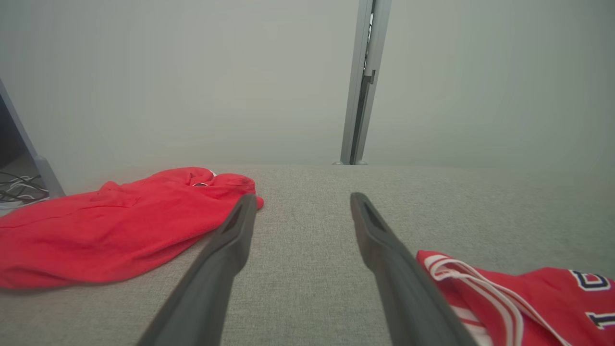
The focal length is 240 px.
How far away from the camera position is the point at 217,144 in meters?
0.698

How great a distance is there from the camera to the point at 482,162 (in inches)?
29.15

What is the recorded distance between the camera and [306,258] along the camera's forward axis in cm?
22.6

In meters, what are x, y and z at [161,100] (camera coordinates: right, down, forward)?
(-0.395, -0.224, 0.630)

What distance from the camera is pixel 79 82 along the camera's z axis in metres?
0.603

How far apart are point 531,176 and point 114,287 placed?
2.028 ft

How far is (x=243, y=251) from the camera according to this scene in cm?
8.1

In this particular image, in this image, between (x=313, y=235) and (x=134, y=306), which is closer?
(x=134, y=306)

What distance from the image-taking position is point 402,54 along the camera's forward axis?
1.936ft

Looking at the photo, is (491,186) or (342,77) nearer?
(491,186)

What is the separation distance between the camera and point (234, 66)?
59.1cm

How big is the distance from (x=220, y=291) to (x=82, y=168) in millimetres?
972

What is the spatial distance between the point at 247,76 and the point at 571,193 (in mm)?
693

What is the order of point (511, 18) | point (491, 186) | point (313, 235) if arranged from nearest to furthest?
point (313, 235) → point (491, 186) → point (511, 18)

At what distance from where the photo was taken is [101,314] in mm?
175

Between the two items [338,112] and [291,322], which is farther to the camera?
[338,112]

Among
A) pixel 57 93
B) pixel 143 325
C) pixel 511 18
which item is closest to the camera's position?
pixel 143 325

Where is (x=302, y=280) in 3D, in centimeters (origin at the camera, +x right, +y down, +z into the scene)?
(-0.4, 8.5, 20.6)

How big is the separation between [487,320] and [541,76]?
30.72 inches

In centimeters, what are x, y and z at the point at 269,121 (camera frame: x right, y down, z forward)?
(-10.7, -17.1, 66.4)

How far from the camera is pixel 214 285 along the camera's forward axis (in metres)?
0.064

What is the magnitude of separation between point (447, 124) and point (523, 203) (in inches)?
16.44

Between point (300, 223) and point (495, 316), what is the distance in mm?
183
